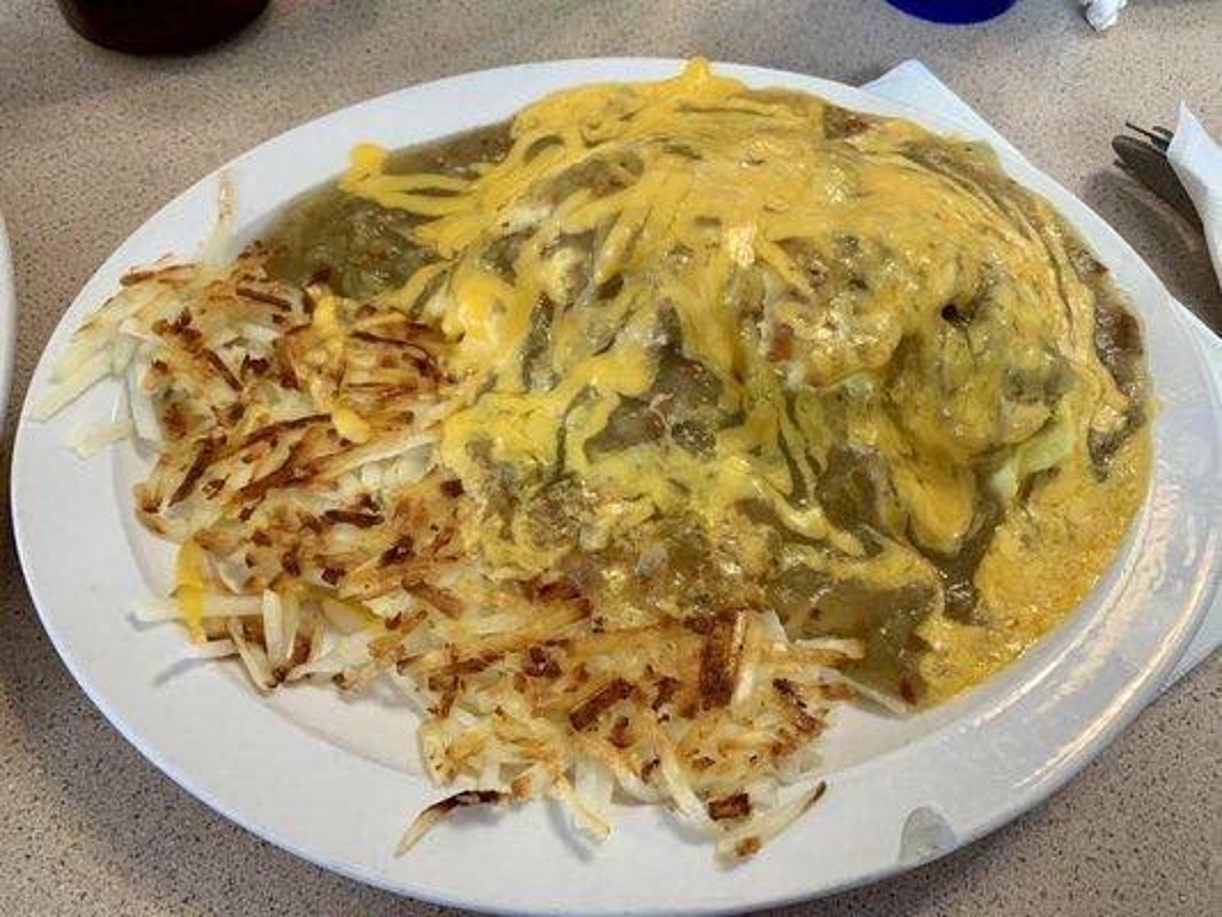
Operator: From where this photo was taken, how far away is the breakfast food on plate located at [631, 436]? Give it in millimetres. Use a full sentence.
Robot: The camera sees the breakfast food on plate located at [631, 436] at a depth of 494 mm.
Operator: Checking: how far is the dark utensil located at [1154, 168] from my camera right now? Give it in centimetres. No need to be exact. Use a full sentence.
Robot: In this image, the depth of the dark utensil located at [1154, 168] is roughly 60 cm.
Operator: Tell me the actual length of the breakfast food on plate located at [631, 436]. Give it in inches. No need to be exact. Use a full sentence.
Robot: The longest measurement of the breakfast food on plate located at [631, 436] is around 11 in.
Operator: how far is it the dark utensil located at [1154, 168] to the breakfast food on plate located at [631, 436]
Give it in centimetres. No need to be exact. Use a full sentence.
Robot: Measured point to point, the dark utensil located at [1154, 168] and the breakfast food on plate located at [631, 436] are 21 cm apart.
